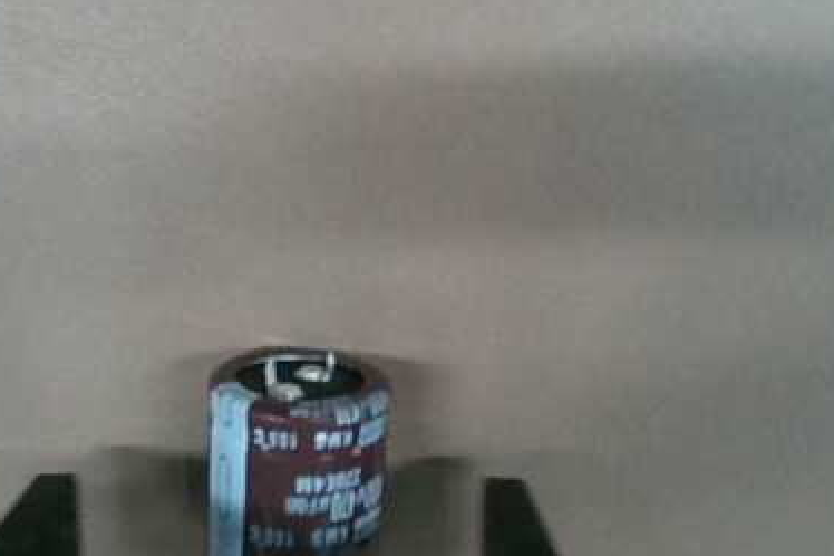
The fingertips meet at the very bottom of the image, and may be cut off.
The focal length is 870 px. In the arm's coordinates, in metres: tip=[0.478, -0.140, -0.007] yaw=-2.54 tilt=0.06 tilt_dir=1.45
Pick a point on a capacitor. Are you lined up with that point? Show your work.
Capacitor: pixel (299, 516)
Where the gripper would land: (278, 539)
Error right in the picture ~ 0.007 m
Error up in the picture ~ 0.018 m
Picture right, in the arm's axes = (cos(yaw), sin(yaw)) = (cos(-2.54), sin(-2.54)) = (-0.824, -0.566)
Picture up, in the arm's axes = (-sin(yaw), cos(yaw)) = (0.566, -0.824)
Move = error right * picture right + error up * picture up = 0.007 * (-0.824, -0.566) + 0.018 * (0.566, -0.824) = (0.004, -0.019) m
Goal = tip + move = (0.478, -0.140) + (0.004, -0.019) = (0.482, -0.159) m
Distance to move = sqrt(0.004**2 + (-0.019)**2) = 0.019 m
Lined up (within 0.02 m)? 0.019 < 0.02, so yes
